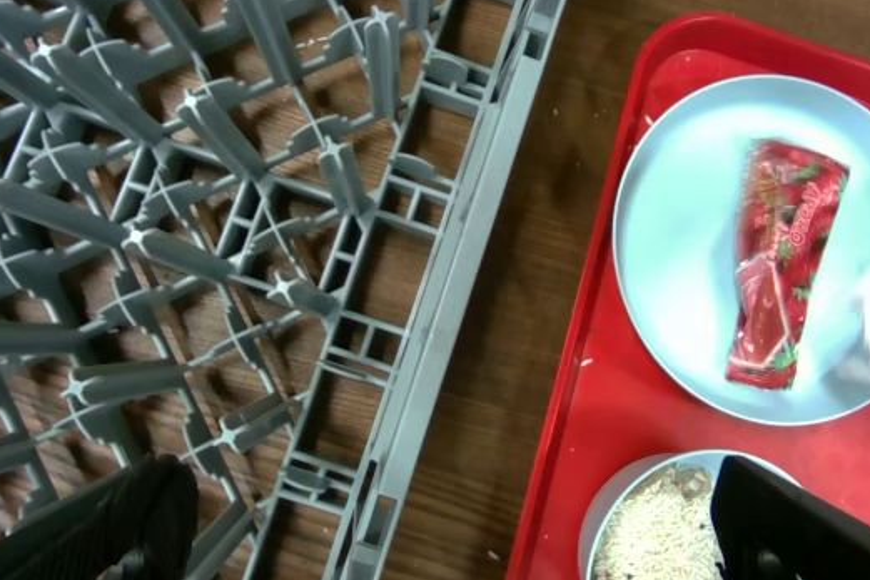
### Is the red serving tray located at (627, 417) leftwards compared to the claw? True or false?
False.

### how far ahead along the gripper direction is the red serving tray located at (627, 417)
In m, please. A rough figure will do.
0.16

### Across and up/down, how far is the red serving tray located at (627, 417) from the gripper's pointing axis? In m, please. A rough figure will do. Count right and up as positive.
[0.09, -0.11]

